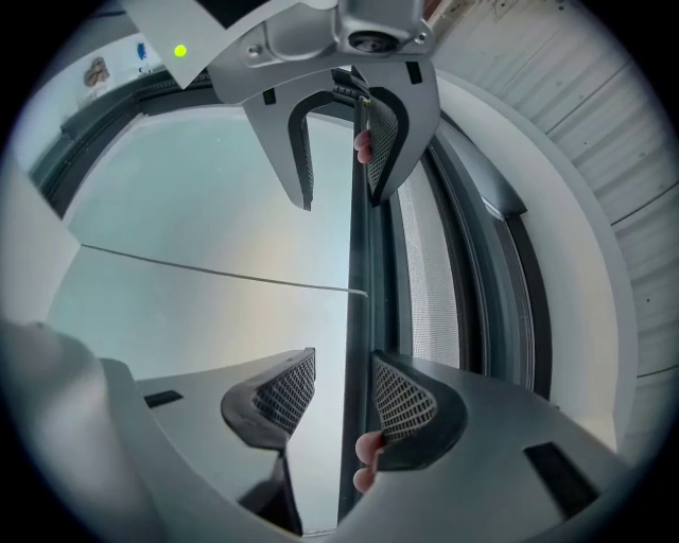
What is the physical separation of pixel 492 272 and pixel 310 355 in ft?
0.592

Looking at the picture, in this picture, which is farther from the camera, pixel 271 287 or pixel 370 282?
pixel 271 287

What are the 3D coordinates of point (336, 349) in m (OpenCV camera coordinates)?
(-0.007, 0.084, 0.163)

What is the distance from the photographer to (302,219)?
0.192 m

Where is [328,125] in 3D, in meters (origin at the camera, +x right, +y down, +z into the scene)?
(-0.032, -0.319, 0.278)

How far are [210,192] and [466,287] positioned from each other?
31.8 centimetres

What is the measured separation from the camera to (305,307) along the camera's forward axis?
0.538ft

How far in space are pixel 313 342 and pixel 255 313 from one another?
6.6cm

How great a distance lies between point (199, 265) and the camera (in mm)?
136

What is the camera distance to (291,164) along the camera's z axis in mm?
101

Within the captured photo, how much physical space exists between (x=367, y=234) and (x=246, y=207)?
0.503 ft

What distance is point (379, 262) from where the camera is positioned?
122 mm

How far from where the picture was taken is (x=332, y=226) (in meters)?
0.204

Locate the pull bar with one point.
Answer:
(354, 318)

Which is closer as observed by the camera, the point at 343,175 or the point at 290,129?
the point at 290,129

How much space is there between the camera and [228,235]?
0.509 feet

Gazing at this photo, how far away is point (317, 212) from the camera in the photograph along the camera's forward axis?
0.664 feet

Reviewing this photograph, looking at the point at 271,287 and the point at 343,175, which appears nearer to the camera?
the point at 271,287
